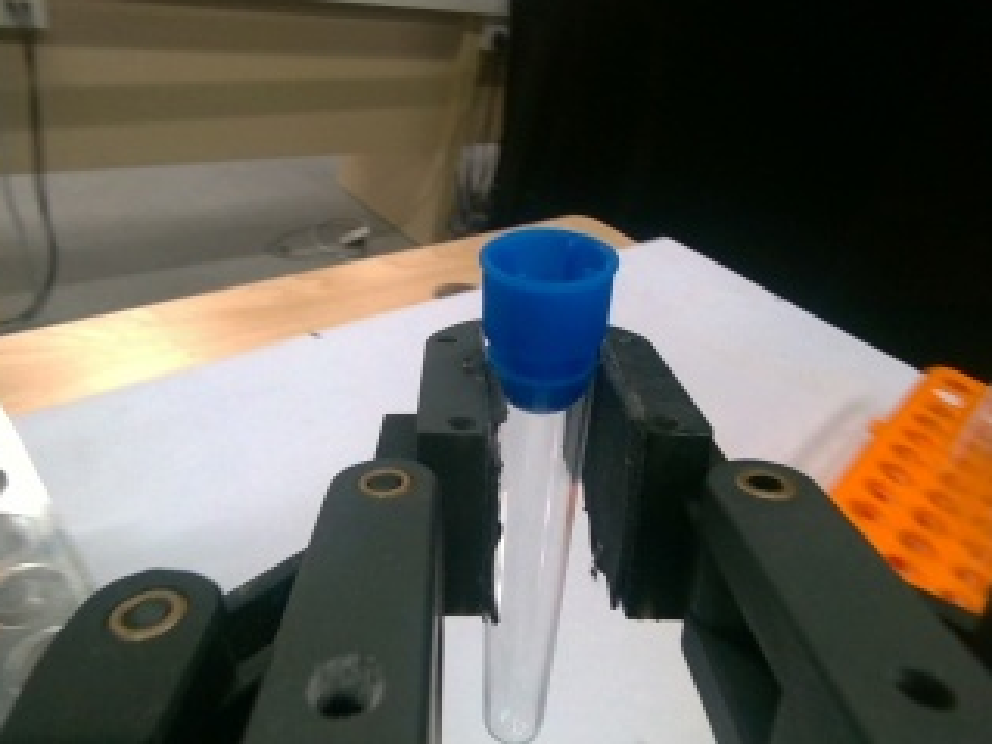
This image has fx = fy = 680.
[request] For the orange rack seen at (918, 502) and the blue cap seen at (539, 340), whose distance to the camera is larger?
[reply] the orange rack
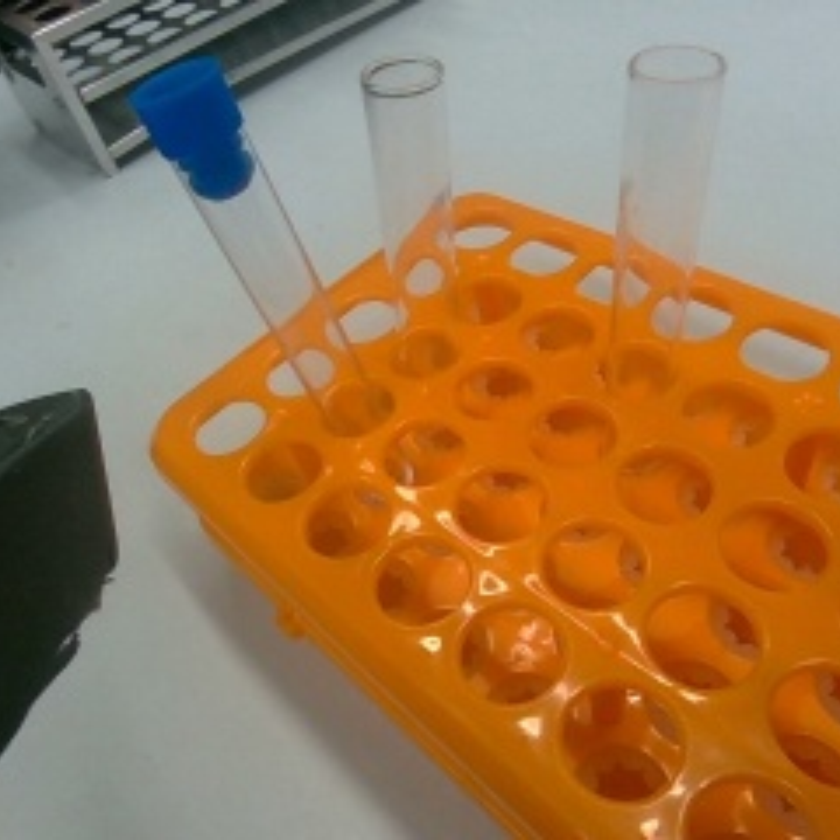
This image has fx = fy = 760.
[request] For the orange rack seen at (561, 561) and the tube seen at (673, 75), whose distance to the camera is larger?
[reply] the orange rack
